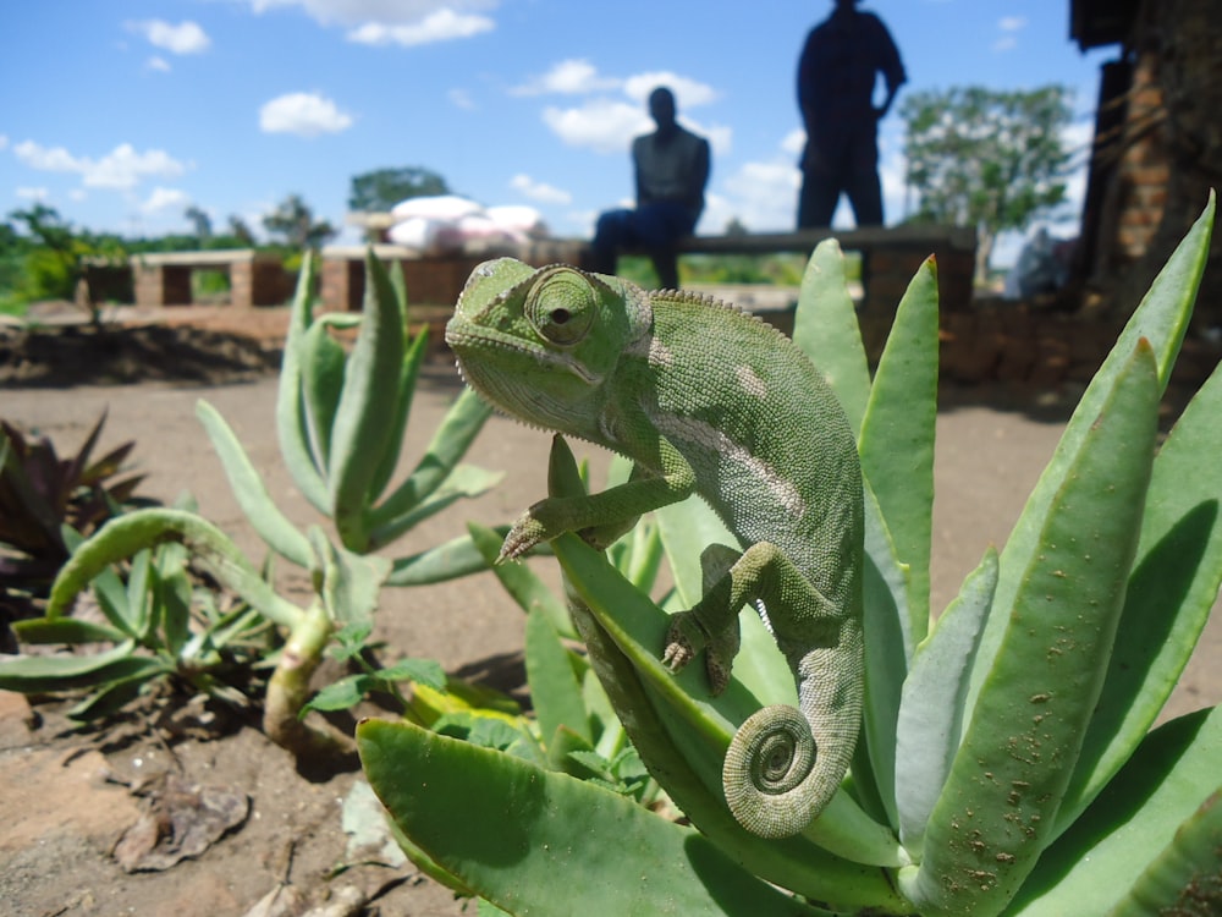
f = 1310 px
| the green chameleon at column 710, row 449 camera depth | 25.9 cm |
